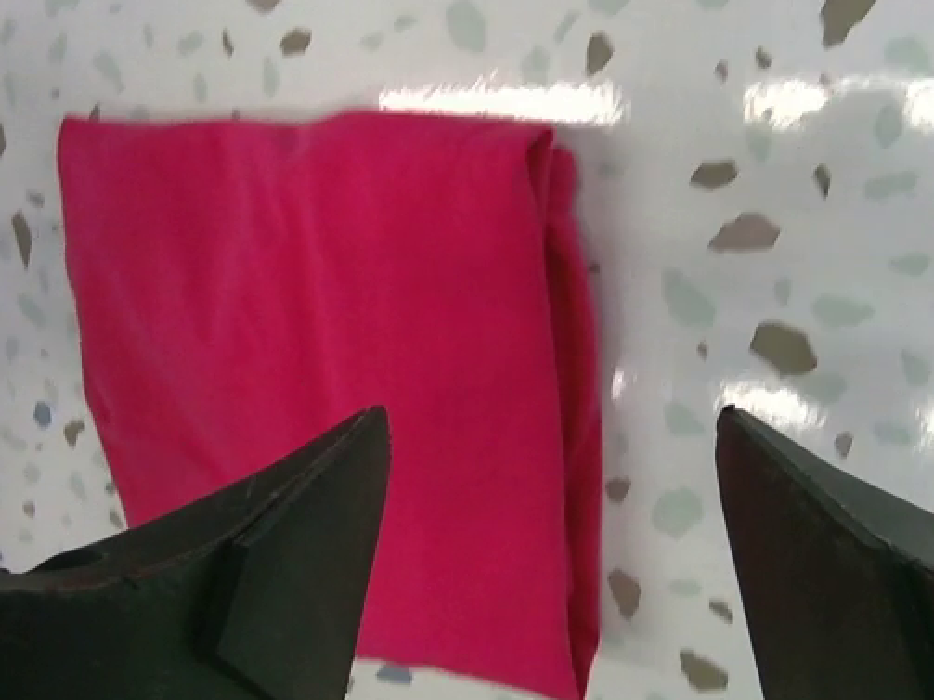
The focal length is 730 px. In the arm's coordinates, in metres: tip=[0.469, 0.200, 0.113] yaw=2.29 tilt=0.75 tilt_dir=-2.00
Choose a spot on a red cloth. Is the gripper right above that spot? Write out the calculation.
Red cloth: pixel (279, 279)
Going straight down, the gripper lands at: (663, 335)
Offset right in the image ~ -0.126 m
Offset up in the image ~ 0.017 m
Image right, in the arm's axes = (cos(yaw), sin(yaw)) = (cos(2.29), sin(2.29)) = (-0.659, 0.752)
Image up, in the arm's axes = (-sin(yaw), cos(yaw)) = (-0.752, -0.659)
Move = offset right * image right + offset up * image up = -0.126 * (-0.659, 0.752) + 0.017 * (-0.752, -0.659) = (0.070, -0.106) m
Target = tip + move = (0.469, 0.200) + (0.070, -0.106) = (0.539, 0.094) m
Length of the move = sqrt(0.070**2 + (-0.106)**2) = 0.127 m
Lined up (within 0.02 m)? 0.127 >= 0.02, so no
